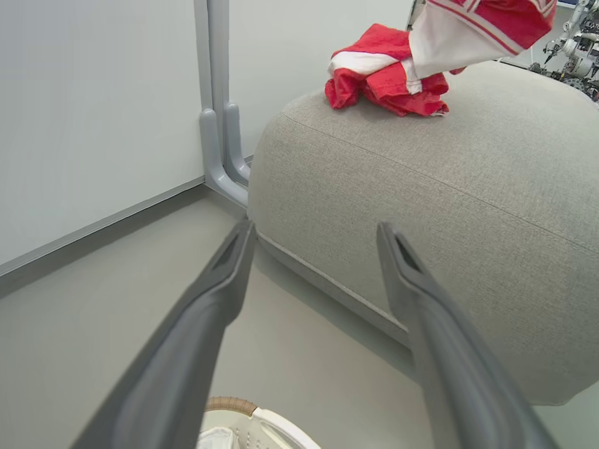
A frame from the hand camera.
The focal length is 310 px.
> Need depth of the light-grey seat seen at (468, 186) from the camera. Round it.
34 centimeters
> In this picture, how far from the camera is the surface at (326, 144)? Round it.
41 centimeters
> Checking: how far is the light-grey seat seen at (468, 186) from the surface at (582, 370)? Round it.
24 centimeters
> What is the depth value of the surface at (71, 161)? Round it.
49 centimeters
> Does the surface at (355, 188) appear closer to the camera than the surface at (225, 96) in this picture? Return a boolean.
True
